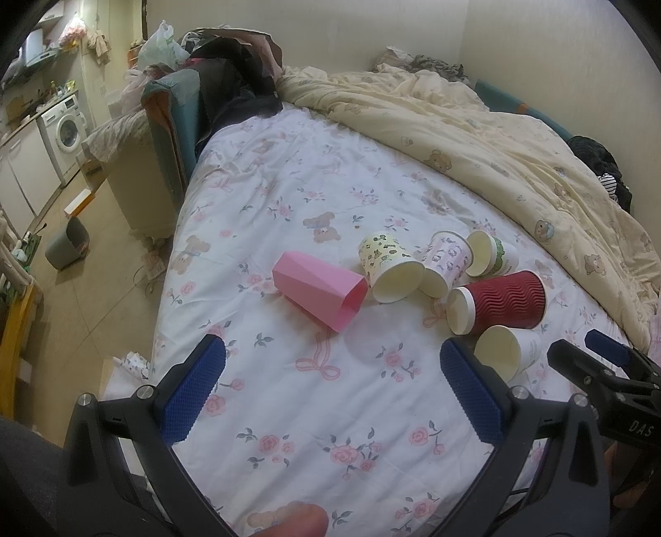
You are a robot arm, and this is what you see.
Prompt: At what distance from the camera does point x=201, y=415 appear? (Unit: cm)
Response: It's roughly 17.6 cm from the lens.

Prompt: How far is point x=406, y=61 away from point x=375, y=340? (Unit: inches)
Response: I'd say 64.6 in.

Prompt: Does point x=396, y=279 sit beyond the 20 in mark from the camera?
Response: No

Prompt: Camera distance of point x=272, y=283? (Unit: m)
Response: 0.309 m, roughly.

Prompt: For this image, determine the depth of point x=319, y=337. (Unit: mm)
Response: Approximately 271 mm.

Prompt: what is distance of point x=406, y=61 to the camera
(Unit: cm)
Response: It's 113.6 cm away.

